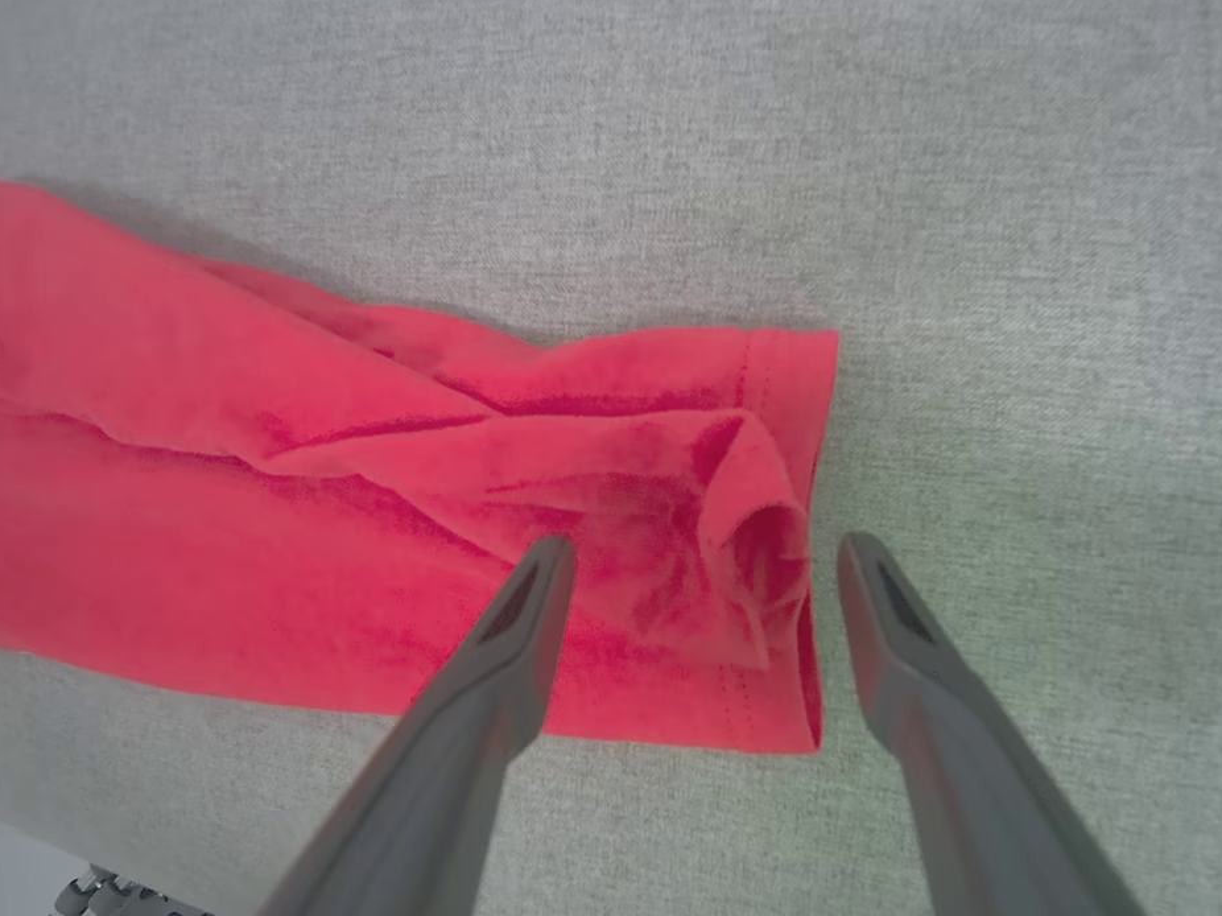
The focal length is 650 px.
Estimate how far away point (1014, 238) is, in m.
0.14
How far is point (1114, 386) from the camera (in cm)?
13.2
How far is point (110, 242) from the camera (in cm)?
16.4
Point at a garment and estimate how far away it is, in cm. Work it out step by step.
Position in the image: (240, 519)
Edges: (290, 705), (362, 305)
Span in pixels = sqrt((362 - 290)**2 + (705 - 305)**2) = 406 px
True span ~ 10.7 cm
Distance = focal length * true span / span in pixels = 650 * 10.7 / 406 = 17.1 cm
